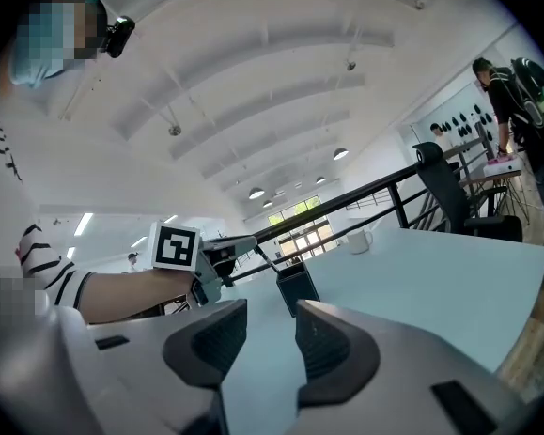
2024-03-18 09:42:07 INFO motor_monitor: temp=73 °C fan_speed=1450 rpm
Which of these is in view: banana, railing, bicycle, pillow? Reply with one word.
Railing
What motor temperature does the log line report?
The log line reports a motor temperature of 73 °C.
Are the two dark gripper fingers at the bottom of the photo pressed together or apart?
The two gripper fingers are apart, with a gap between them.
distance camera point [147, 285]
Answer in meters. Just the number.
0.15
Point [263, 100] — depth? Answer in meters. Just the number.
3.01
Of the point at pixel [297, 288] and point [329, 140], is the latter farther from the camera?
Yes
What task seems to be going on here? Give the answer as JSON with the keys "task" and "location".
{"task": "handling a dark object with a hand-held gripper", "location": "over a pale tabletop"}
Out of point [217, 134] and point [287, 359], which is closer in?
point [287, 359]
